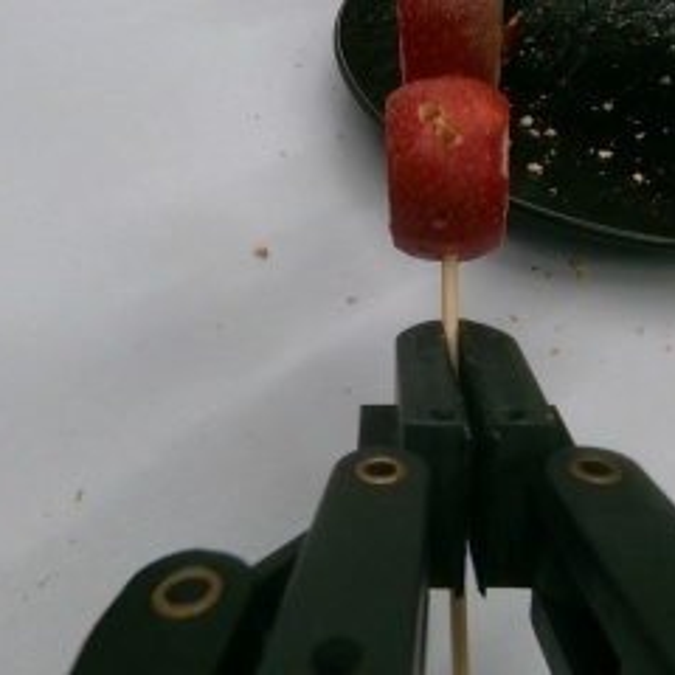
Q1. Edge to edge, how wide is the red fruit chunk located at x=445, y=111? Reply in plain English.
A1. Side to side, the width of the red fruit chunk located at x=445, y=111 is about 0.7 in.

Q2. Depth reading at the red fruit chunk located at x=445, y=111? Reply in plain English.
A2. In camera coordinates, the red fruit chunk located at x=445, y=111 has a depth of 3.5 in.

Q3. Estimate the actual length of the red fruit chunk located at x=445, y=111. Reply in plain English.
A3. Based on the photo, the length of the red fruit chunk located at x=445, y=111 is estimated at 1.0 in.

